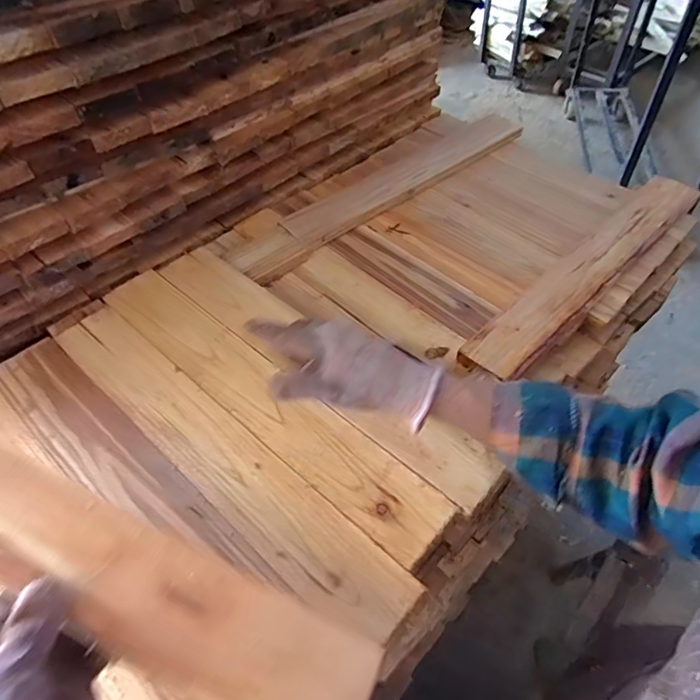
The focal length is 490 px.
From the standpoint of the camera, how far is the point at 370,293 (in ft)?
2.200

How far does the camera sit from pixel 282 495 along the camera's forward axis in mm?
455

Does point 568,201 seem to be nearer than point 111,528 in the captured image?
No

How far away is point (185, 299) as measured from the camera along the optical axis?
23.89 inches

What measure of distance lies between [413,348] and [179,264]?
326 millimetres

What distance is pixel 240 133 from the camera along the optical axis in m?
0.717

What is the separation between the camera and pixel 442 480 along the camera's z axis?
46.0 centimetres

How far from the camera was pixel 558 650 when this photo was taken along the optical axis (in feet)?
3.759

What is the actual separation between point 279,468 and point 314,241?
0.373 m

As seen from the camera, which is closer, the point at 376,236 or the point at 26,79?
the point at 26,79

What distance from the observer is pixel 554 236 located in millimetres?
732

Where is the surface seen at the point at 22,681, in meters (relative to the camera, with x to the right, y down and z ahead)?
(-0.169, 0.170, 0.264)

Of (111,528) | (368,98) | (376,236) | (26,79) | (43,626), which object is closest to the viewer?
(43,626)

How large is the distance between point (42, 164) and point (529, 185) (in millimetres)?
701

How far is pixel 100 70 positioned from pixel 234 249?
0.274 m

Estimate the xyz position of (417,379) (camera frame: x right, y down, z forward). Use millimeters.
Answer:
(55, 23, 397)

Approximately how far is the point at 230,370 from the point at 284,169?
1.315 feet

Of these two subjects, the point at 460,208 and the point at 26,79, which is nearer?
the point at 26,79

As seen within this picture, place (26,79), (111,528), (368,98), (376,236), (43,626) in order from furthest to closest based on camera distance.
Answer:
(368,98), (376,236), (26,79), (111,528), (43,626)

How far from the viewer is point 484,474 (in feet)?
1.518

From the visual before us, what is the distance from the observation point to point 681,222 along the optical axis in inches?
28.89

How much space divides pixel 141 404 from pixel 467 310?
0.408 m

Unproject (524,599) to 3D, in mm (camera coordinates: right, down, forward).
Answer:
(637, 907, 1820)
